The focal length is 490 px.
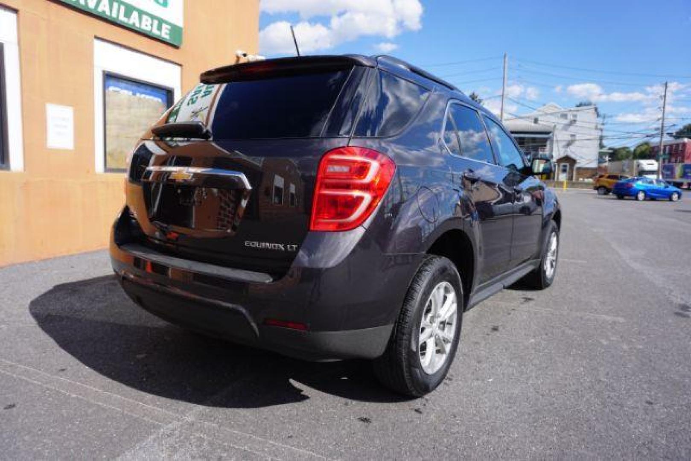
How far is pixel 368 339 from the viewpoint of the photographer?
234cm

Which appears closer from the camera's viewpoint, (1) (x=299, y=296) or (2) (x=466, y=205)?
(1) (x=299, y=296)

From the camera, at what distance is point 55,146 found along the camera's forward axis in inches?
239

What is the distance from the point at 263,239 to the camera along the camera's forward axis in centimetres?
230

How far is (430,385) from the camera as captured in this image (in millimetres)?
2771

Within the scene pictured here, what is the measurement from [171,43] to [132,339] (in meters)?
5.73

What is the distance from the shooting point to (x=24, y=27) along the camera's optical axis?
18.2ft

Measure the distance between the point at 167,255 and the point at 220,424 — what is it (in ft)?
3.09

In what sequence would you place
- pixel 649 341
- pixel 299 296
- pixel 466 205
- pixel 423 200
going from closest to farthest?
pixel 299 296
pixel 423 200
pixel 466 205
pixel 649 341

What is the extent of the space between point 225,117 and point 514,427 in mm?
2280

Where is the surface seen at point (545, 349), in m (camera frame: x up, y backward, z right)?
(-0.89, -3.62, 1.49)

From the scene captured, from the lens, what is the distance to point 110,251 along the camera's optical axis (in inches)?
117

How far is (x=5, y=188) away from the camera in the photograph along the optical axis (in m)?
5.48

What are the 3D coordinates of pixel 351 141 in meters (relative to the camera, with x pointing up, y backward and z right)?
(0.42, -2.30, 0.03)

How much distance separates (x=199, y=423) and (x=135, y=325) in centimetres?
168

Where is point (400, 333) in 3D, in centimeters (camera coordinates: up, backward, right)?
(-53, -251, 28)

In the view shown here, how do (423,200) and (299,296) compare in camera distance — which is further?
(423,200)

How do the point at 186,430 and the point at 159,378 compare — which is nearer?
the point at 186,430

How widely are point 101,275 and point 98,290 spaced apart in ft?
2.03

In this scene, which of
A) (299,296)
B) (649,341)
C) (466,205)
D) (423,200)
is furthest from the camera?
(649,341)

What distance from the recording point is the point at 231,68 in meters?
2.94

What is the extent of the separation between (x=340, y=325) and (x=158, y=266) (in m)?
1.06

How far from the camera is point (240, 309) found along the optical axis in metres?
2.27
